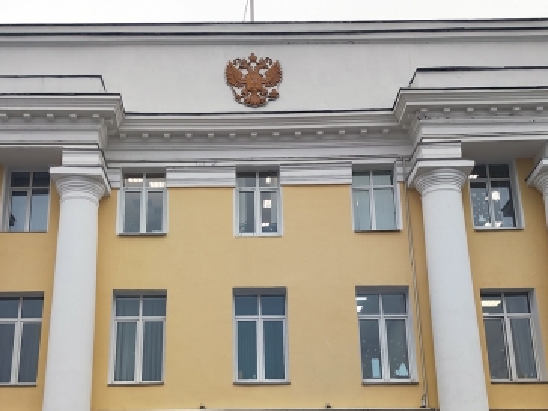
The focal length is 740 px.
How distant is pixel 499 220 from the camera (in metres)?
18.0

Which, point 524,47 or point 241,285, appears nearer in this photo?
point 241,285

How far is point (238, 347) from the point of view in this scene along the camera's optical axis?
1664 centimetres

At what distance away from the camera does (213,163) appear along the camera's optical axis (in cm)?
1820

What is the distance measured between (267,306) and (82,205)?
486 centimetres

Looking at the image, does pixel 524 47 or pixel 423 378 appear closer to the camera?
pixel 423 378

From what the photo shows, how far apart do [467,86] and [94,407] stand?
36.5 feet

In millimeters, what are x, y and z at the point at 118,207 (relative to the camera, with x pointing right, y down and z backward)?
(-3778, 49, -17716)

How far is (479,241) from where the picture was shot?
17552 mm

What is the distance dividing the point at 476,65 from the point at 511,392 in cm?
881

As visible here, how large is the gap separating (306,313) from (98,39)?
9175mm

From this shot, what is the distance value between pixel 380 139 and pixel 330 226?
8.50ft

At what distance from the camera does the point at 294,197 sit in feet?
59.1

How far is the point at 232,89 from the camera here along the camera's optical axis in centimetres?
1928

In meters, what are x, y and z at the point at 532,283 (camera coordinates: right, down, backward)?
(5.90, 1.83, -17.18)

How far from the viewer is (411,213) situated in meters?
17.8

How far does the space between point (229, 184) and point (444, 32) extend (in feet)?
23.8

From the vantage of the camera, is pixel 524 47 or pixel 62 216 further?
pixel 524 47

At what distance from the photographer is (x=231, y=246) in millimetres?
17425

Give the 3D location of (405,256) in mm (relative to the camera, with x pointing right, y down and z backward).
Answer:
(3067, 1224, -17435)

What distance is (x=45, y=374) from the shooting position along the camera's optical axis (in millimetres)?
15243
